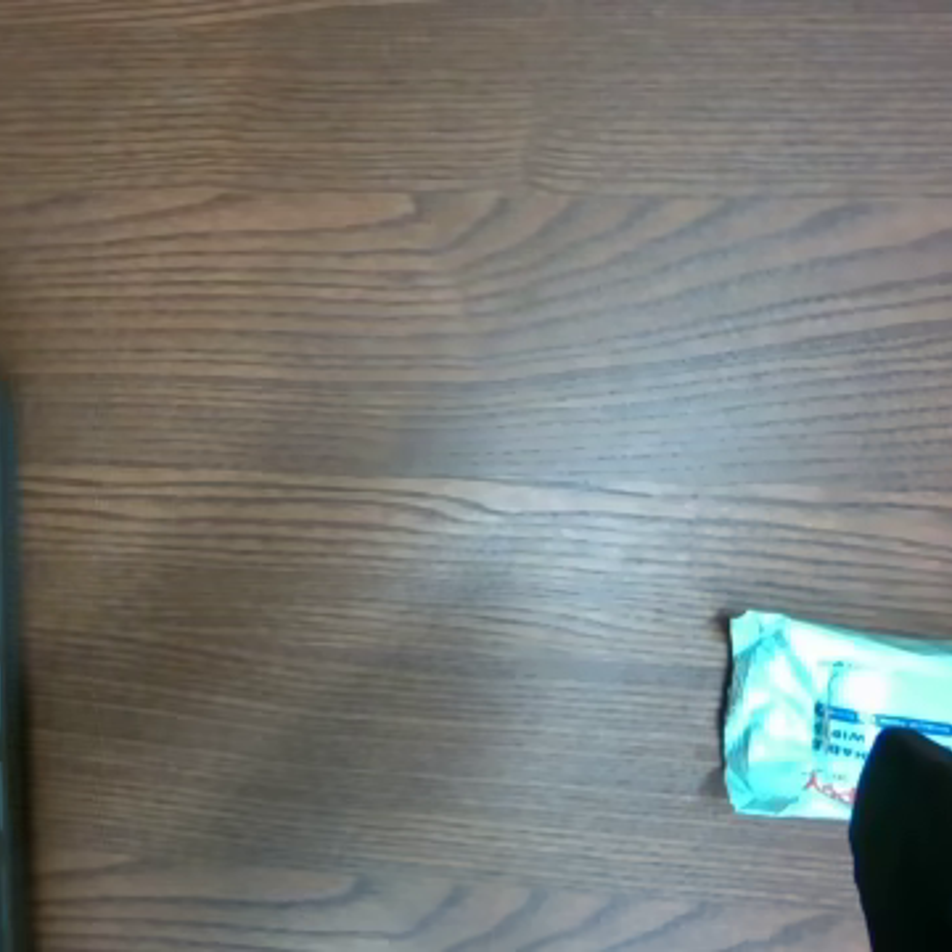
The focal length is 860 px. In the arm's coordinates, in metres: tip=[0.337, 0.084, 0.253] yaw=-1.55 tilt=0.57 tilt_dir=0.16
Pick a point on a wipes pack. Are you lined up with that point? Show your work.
Wipes pack: at (831, 683)
Where the gripper would land: (404, 632)
Error right in the image ≈ 0.159 m
Error up in the image ≈ -0.015 m
Image right, in the arm's axes = (cos(yaw), sin(yaw)) = (cos(-1.55), sin(-1.55)) = (0.021, -1.000)
Image up, in the arm's axes = (-sin(yaw), cos(yaw)) = (1.000, 0.021)
Move = error right × image right + error up × image up = 0.159 × (0.021, -1.000) + (-0.015) × (1.000, 0.021) = (-0.012, -0.159) m
New position = tip + move = (0.337, 0.084) + (-0.012, -0.159) = (0.325, -0.075) m
Distance to move = √((-0.012)² + (-0.159)²) = 0.159 m
Lined up (within 0.02 m)? 0.159 ≥ 0.02, so no
